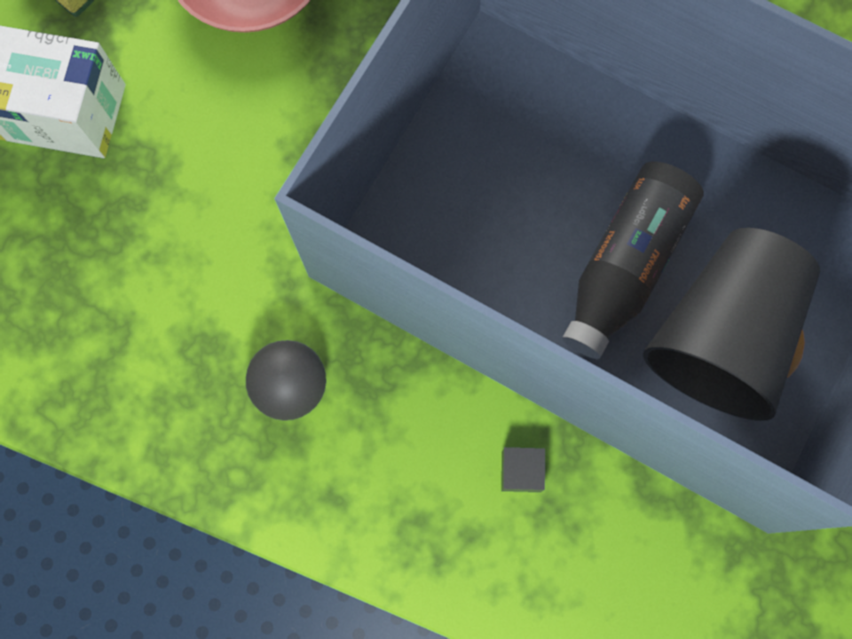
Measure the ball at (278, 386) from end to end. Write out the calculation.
Actual size: about 5.5 cm
Edge pixels: (257, 408), (314, 351)
Size in the image = sqrt((314 - 257)^2 + (408 - 351)^2) = 81 px
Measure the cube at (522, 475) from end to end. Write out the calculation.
Actual size: about 3.0 cm
Edge pixels: (522, 492), (523, 448)
Size in the image = sqrt((523 - 522)^2 + (492 - 448)^2) = 44 px
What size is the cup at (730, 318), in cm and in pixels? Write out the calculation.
Actual size: about 12.2 cm
Edge pixels: (702, 403), (760, 230)
Size in the image = sqrt((760 - 702)^2 + (403 - 230)^2) = 182 px
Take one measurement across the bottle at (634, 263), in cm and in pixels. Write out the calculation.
Actual size: about 4.8 cm
Edge pixels: (599, 244), (659, 277)
Size in the image = sqrt((659 - 599)^2 + (277 - 244)^2) = 68 px
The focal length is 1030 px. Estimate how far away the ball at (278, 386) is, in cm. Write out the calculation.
Depth = focal length * actual size / size in the image = 1030 * 5.5 / 81 = 69.9 cm
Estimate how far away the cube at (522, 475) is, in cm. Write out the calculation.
Depth = focal length * actual size / size in the image = 1030 * 3.0 / 44 = 70.2 cm
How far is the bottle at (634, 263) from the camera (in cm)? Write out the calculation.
Depth = focal length * actual size / size in the image = 1030 * 4.8 / 68 = 72.7 cm
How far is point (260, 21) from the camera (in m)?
0.810
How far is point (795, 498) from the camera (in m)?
0.590
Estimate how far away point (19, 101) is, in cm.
73.2
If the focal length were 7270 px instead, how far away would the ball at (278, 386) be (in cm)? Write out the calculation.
Depth = focal length * actual size / size in the image = 7270 * 5.5 / 81 = 493.6 cm
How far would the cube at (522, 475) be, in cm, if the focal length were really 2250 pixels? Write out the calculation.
Depth = focal length * actual size / size in the image = 2250 * 3.0 / 44 = 153.4 cm
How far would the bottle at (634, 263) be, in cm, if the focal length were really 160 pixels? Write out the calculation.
Depth = focal length * actual size / size in the image = 160 * 4.8 / 68 = 11.3 cm
